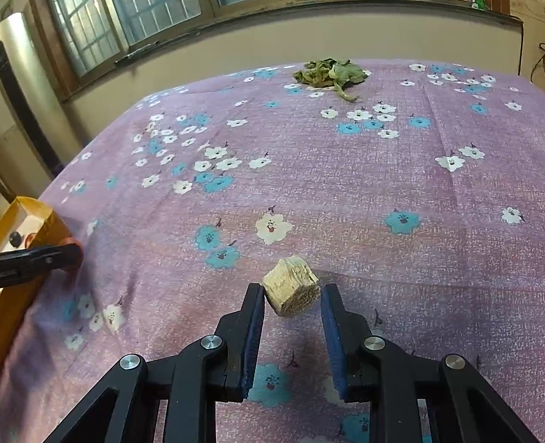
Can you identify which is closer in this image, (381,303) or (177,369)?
(177,369)

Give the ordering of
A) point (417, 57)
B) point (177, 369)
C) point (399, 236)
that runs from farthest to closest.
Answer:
point (417, 57)
point (399, 236)
point (177, 369)

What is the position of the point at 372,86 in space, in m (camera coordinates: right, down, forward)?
(0.137, -0.189, 0.325)

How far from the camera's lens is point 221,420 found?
0.109 metres

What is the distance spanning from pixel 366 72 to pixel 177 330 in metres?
0.426

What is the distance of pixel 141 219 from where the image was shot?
0.238m

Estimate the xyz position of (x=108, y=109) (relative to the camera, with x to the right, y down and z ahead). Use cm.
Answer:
(-109.6, -73.2, 144.8)

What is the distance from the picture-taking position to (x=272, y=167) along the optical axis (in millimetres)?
241

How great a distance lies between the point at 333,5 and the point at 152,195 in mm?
1026

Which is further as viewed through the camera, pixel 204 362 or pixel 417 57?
pixel 417 57

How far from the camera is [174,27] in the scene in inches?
43.35

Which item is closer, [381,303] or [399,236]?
[381,303]

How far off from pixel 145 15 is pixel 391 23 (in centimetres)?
138.8

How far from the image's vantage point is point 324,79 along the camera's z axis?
348 millimetres

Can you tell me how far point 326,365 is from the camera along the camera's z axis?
0.391 feet

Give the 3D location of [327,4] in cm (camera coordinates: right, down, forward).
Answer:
(19.7, -84.7, 78.7)

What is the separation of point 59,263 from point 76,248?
27 mm

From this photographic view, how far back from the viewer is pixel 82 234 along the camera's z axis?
0.256 metres

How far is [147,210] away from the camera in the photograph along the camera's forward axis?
0.245 m

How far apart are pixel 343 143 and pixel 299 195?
0.080 meters

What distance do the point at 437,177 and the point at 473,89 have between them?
24.0 centimetres

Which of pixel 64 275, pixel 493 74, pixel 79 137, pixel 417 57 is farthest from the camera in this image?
pixel 79 137

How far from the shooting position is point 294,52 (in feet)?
3.203
